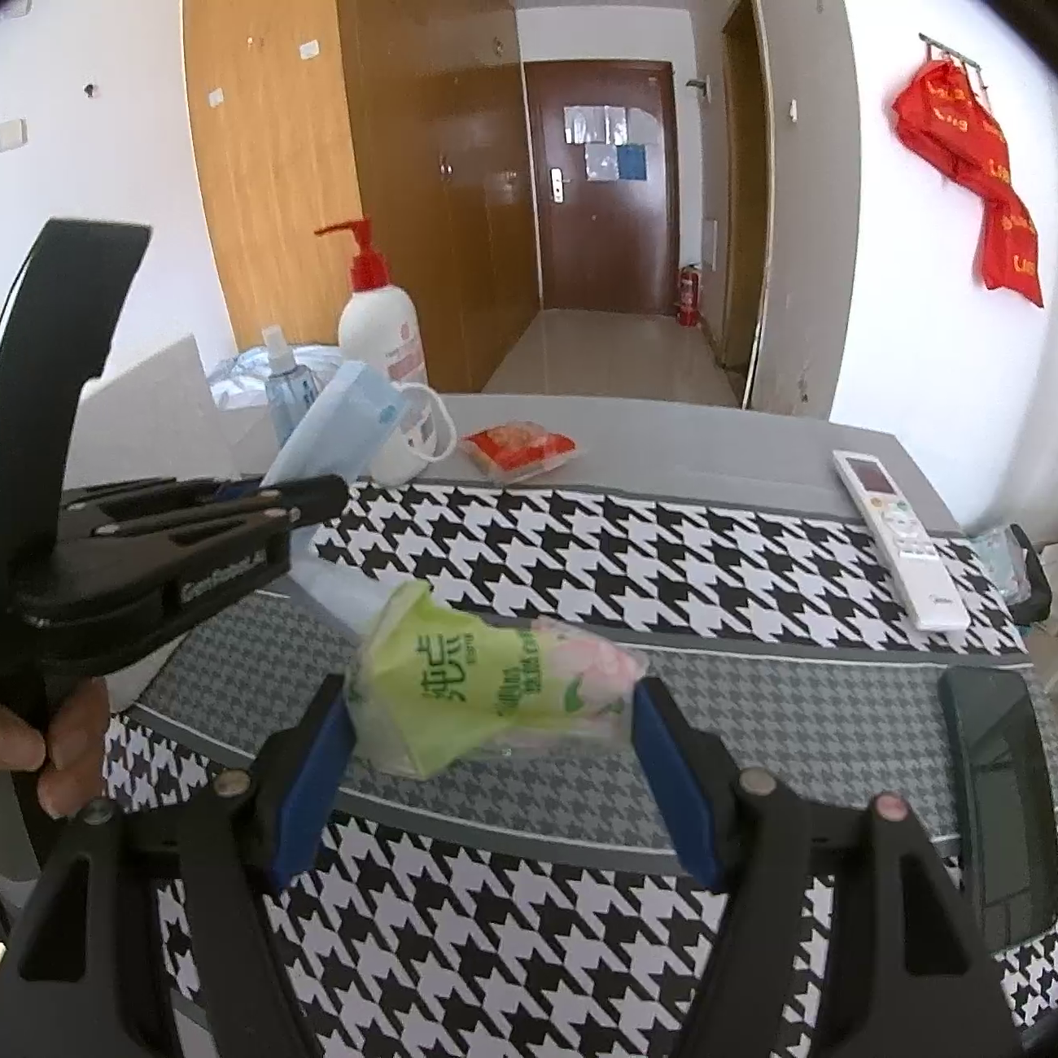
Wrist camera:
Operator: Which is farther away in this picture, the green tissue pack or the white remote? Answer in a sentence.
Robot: Seen from the camera, of the green tissue pack and the white remote the further one is the white remote.
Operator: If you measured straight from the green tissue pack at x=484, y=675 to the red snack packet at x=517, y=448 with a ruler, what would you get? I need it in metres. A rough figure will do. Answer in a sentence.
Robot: The green tissue pack and the red snack packet are 0.27 metres apart.
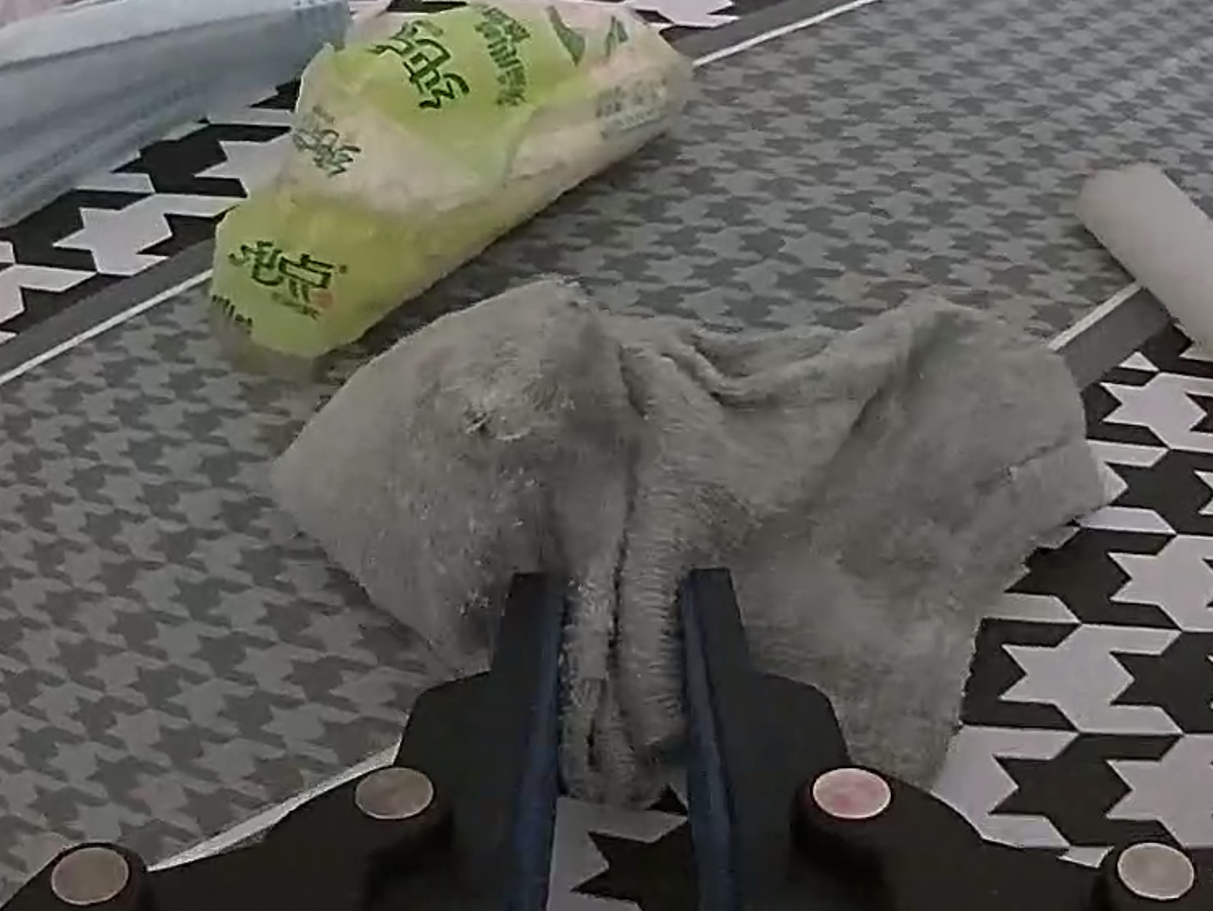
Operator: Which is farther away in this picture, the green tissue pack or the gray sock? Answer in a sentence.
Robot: Seen from the camera, of the green tissue pack and the gray sock the further one is the green tissue pack.
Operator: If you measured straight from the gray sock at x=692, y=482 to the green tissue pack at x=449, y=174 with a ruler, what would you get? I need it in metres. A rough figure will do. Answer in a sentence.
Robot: The gray sock and the green tissue pack are 0.06 metres apart.
